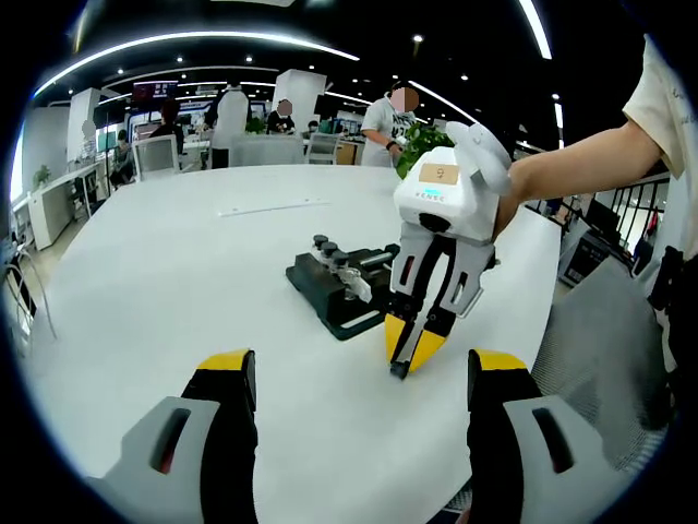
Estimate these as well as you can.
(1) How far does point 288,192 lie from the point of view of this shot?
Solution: About 26.3in.
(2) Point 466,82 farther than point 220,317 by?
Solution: About 123.4in.
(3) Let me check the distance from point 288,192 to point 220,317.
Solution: About 20.5in.
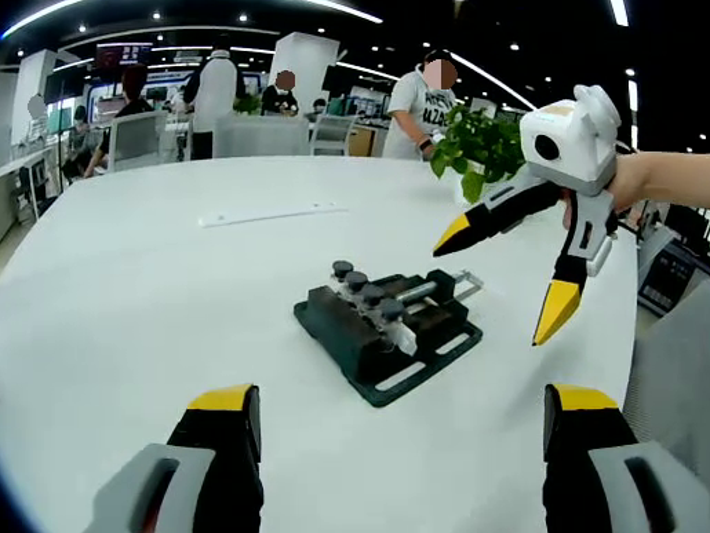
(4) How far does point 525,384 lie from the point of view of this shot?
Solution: About 9.0in.
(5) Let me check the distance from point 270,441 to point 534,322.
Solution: About 13.1in.
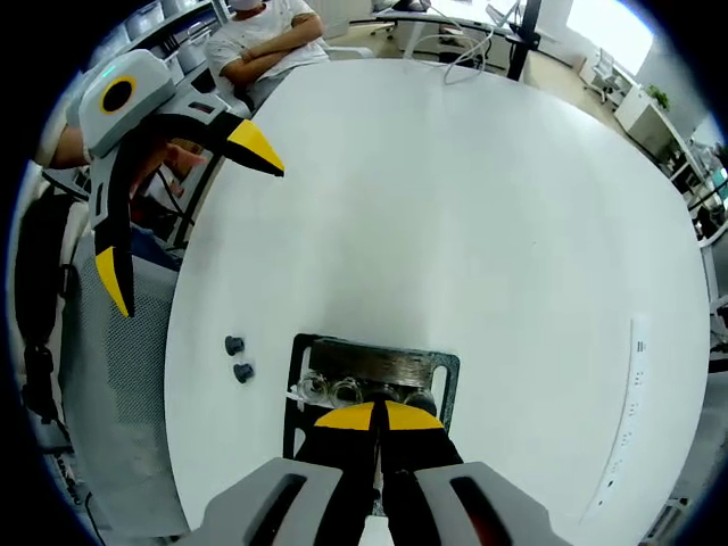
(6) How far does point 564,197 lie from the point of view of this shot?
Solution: About 8.3in.
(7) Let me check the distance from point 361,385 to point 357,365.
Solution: About 0.5in.
